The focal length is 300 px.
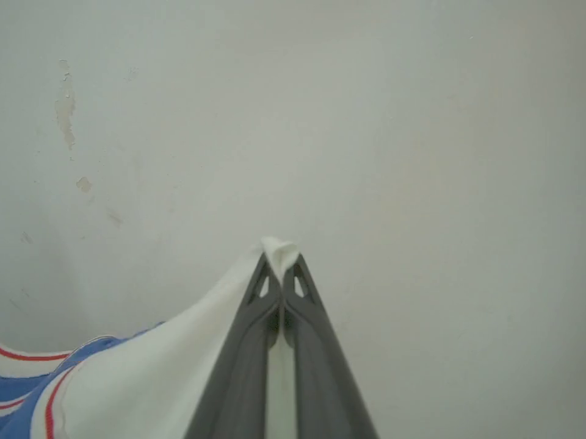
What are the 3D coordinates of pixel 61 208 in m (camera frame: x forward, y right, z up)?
(0.313, -0.253, 0.012)

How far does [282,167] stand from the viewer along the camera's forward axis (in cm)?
32.3

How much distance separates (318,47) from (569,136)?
0.977 ft

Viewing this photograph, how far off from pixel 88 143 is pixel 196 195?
0.12 meters

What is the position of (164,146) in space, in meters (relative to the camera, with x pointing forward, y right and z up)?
(0.310, -0.136, 0.077)

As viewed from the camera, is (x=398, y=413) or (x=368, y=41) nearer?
(x=368, y=41)

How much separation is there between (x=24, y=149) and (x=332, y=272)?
0.36 m

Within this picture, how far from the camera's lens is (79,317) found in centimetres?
34.6

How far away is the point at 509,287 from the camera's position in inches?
14.44

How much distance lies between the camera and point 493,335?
0.38 m

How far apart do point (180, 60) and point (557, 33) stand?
16.10 inches

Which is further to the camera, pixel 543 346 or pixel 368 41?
pixel 543 346

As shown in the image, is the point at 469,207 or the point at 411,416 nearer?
the point at 469,207

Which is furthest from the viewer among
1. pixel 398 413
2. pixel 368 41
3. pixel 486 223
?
pixel 398 413

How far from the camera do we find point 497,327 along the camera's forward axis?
377 mm

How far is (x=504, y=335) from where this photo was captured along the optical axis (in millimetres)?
380

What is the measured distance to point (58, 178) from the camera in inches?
12.02

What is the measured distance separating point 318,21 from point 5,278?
45.9 cm

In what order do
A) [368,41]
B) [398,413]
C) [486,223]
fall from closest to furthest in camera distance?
1. [368,41]
2. [486,223]
3. [398,413]

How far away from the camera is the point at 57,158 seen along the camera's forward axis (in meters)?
0.30

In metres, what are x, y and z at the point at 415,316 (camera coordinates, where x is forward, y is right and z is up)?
(0.367, 0.146, -0.116)

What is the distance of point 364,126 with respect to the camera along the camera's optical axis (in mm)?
321

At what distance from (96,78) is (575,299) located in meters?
0.64
